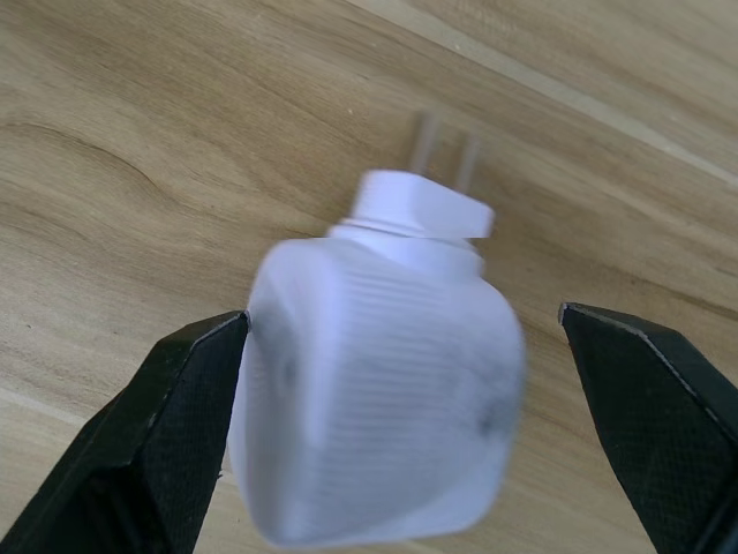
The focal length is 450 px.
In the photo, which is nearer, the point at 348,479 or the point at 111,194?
the point at 348,479

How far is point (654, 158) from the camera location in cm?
14.7

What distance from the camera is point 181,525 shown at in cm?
6.7

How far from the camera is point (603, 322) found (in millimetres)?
85

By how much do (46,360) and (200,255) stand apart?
2.16 inches

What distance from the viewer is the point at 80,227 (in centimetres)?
12.9

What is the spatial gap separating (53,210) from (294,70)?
0.080m

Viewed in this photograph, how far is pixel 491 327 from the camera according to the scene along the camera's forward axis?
90 mm

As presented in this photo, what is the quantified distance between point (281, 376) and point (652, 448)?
6.3cm

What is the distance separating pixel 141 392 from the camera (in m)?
0.064

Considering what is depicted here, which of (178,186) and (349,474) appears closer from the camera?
(349,474)

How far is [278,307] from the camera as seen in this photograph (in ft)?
0.298

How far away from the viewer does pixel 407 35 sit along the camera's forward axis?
0.442ft

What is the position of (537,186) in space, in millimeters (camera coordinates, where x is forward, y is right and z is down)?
(143, 54, -29)

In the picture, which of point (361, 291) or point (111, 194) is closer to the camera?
point (361, 291)

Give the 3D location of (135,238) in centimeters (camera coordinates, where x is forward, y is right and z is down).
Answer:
(13.1, -6.8, -1.1)

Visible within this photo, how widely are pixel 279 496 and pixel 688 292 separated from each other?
5.83 inches

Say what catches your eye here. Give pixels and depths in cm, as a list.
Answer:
- white mosquito repellent heater (375, 394): 7.7 cm
